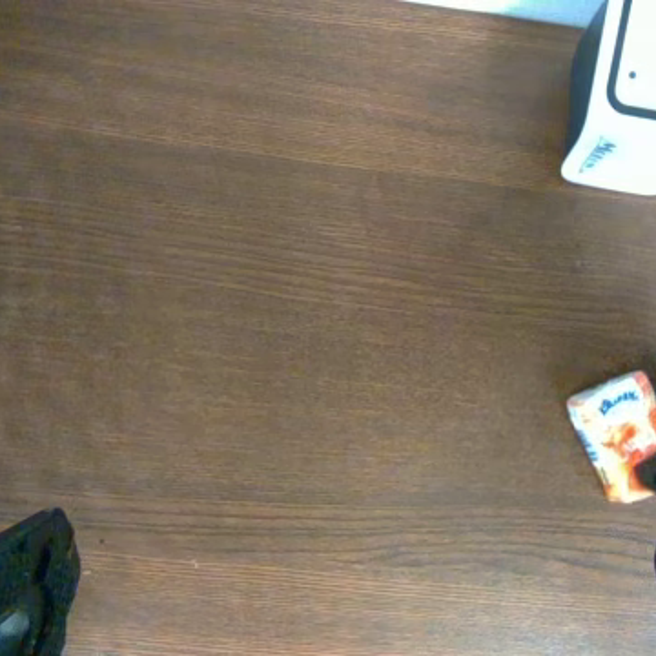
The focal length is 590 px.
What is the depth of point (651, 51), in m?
0.39
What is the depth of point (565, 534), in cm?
40.0
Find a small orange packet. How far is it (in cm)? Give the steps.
Position in the image: (615, 410)
Endpoints: (603, 383), (649, 496)
Apparent size = sqrt((649 - 603)**2 + (496 - 383)**2) = 122 px
Real size ~ 7.8 cm
Depth = focal length * real size / apparent size = 590 * 7.8 / 122 = 37.7 cm
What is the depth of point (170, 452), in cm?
38.7
